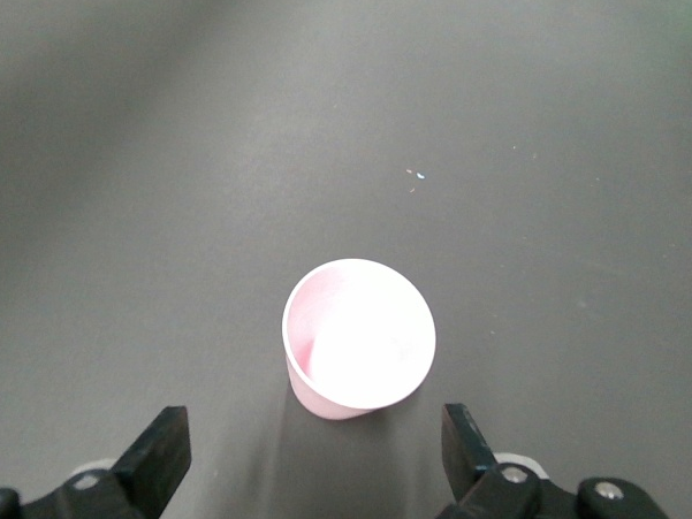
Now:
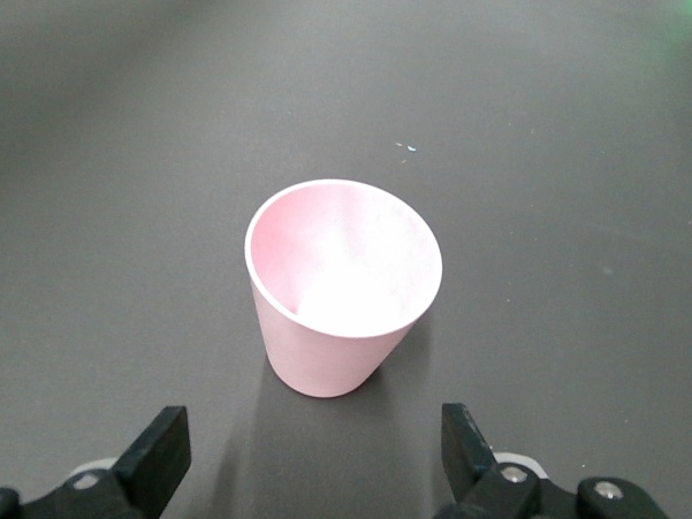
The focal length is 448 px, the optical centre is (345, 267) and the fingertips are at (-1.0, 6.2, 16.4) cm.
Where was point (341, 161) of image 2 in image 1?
[356, 190]
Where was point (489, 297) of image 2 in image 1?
[477, 328]
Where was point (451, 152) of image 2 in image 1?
[457, 180]
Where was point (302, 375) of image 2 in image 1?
[315, 406]
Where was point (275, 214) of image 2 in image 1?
[305, 288]
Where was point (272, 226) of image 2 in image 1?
[302, 296]
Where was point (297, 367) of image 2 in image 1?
[312, 402]
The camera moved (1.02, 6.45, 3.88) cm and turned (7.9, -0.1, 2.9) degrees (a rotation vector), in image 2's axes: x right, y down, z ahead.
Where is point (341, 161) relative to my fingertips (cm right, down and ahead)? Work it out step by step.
Same point in image 1: (356, 190)
Lens distortion: small
Corrected for the turn = (356, 190) rotated by (-7.9, 0.1, -2.9) degrees = (354, 252)
Shift in y = 252 − 161 = 91 px
Pixels from centre = 252 − 267 = -15 px
Depth = (focal length × move down − pixels from centre × move ahead) ÷ shift = (448 × 6.45 − (-15) × 3.88) ÷ 91 = (2889.6 − (-58.2)) ÷ 91 = 2947.8 ÷ 91 = 32.4 cm
Right of the camera = (x − centre x) × depth ÷ focal length = (341 − 345) × 32.4 ÷ 448 = -0.3 cm
Down from the camera = (y − centre y) × depth ÷ focal length = (161 − 267) × 32.4 ÷ 448 = -7.7 cm
Offset = (right, down, depth) − fingertips = (-0.3, -7.7, 32.4) − (-1.0, 6.2, 16.4) = (0.7, -13.9, 16.0) cm
Between the fingers? no
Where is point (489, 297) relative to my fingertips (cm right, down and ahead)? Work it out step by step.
Same point in image 1: (477, 328)
Lens distortion: small
Corrected for the turn = (477, 328) rotated by (-7.9, 0.1, -2.9) degrees = (486, 385)
Shift in y = 385 − 297 = 88 px
Pixels from centre = 385 − 267 = 118 px
Depth = (focal length × move down − pixels from centre × move ahead) ÷ shift = (448 × 6.45 − 118 × 3.88) ÷ 88 = (2889.6 − 457.84) ÷ 88 = 2431.76 ÷ 88 = 27.6 cm
Right of the camera = (x − centre x) × depth ÷ focal length = (489 − 345) × 27.6 ÷ 448 = 8.9 cm
Down from the camera = (y − centre y) × depth ÷ focal length = (297 − 267) × 27.6 ÷ 448 = 1.8 cm
Offset = (right, down, depth) − fingertips = (8.9, 1.8, 27.6) − (-1.0, 6.2, 16.4) = (9.9, -4.4, 11.2) cm
Between the fingers? no
